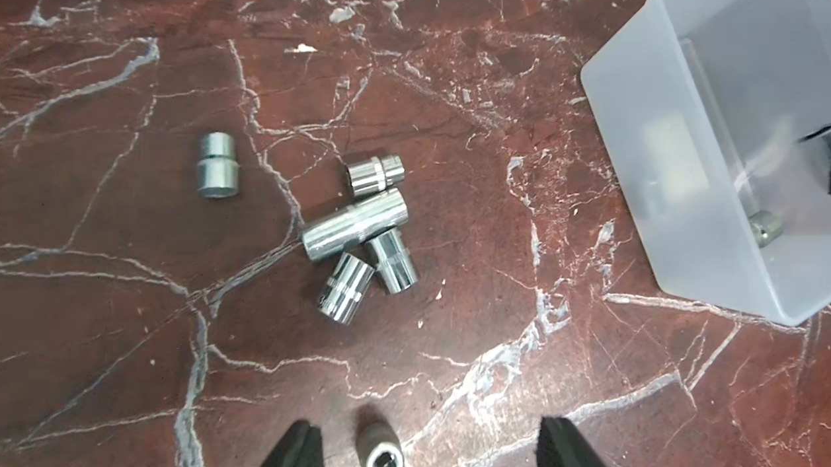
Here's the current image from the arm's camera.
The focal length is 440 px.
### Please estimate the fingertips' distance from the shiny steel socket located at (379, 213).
roughly 11.3 cm

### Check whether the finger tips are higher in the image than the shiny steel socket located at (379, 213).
no

